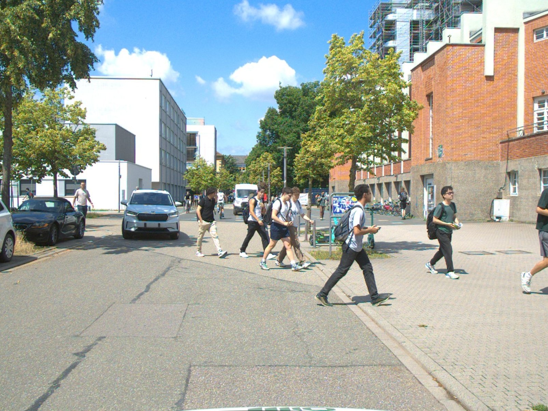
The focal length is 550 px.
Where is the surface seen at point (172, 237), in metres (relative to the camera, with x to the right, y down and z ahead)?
(-3.46, 1.04, 18.69)

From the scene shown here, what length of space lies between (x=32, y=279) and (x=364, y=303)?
5915 millimetres

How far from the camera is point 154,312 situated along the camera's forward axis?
7496mm

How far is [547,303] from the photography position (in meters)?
8.15

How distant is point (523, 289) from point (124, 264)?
26.7 ft

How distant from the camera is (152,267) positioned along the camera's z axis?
1200 centimetres

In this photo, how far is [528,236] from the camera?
2013cm

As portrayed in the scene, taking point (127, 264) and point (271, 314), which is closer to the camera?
point (271, 314)

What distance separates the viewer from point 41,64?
13093 mm

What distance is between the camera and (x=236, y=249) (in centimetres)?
1683

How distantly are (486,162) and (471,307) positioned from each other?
2355 centimetres

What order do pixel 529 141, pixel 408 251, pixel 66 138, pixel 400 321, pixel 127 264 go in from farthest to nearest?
pixel 66 138 → pixel 529 141 → pixel 408 251 → pixel 127 264 → pixel 400 321

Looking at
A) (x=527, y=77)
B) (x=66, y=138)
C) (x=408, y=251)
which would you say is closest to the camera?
(x=408, y=251)

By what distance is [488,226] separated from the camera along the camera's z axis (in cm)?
2593

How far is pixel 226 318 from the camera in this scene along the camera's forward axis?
7289 millimetres

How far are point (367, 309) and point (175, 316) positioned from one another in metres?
2.74

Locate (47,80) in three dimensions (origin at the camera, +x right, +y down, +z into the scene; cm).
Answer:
(-611, -320, 1475)

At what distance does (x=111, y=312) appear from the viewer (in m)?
7.49

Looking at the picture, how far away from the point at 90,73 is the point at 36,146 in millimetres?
17102

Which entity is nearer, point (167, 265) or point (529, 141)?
point (167, 265)

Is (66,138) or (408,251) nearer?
(408,251)

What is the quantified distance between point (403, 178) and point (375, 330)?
3864 centimetres

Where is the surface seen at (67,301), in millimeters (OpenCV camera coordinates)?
(-3053, 1348, 8117)
